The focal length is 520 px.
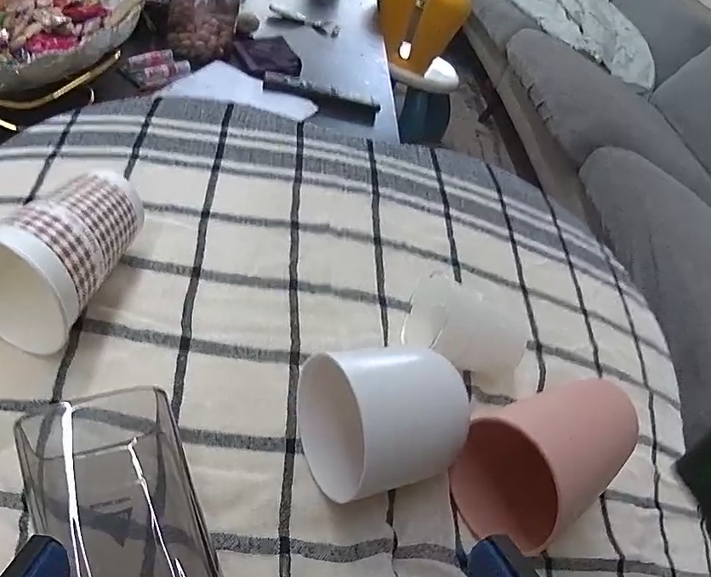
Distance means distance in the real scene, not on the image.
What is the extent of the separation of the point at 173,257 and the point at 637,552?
0.36 m

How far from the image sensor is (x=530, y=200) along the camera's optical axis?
1.622 ft

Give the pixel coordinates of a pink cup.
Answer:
(548, 463)

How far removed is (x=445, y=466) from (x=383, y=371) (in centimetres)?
6.2

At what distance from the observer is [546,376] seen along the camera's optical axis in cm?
34.9

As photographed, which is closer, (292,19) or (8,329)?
(8,329)

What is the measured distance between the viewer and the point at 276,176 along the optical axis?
39.1 cm

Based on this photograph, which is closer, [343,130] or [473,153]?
[343,130]

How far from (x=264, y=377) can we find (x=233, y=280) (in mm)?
70

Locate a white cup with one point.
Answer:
(382, 420)

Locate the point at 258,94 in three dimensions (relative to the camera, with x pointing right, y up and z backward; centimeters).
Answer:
(-11.4, 25.6, -64.1)

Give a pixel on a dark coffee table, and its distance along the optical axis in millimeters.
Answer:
[341,14], 1016 millimeters

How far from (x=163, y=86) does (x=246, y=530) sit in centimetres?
56.1

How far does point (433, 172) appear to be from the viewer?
1.523 feet

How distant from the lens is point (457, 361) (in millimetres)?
297

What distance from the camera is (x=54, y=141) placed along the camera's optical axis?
35.2 cm

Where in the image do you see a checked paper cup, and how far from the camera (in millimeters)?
(53,254), 209 millimeters

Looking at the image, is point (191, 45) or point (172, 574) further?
point (191, 45)

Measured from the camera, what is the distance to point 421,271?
1.219ft

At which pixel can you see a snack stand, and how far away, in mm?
(19, 23), 472 mm

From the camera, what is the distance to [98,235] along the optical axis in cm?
24.0

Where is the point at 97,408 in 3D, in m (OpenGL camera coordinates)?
(-0.114, -0.050, -0.206)

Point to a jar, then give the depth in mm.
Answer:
(201, 6), 647 mm
